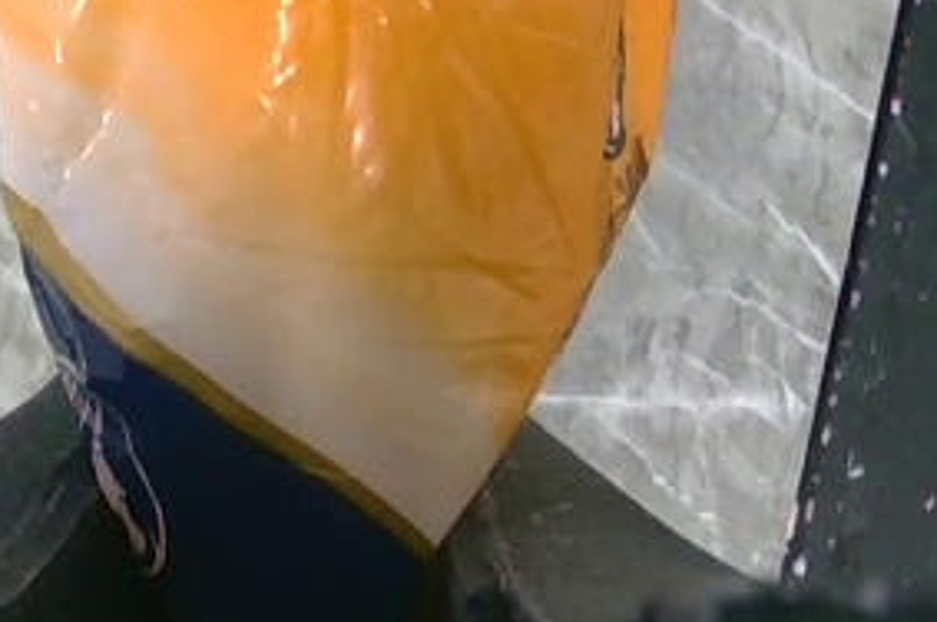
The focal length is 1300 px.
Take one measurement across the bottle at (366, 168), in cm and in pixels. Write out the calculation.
Real size ≈ 4.5 cm
Edge pixels: (1, 168), (647, 168)
Apparent size = 647 − 1 = 646 px
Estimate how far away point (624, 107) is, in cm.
8.6
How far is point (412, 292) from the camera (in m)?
0.079
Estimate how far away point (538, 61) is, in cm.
7.9
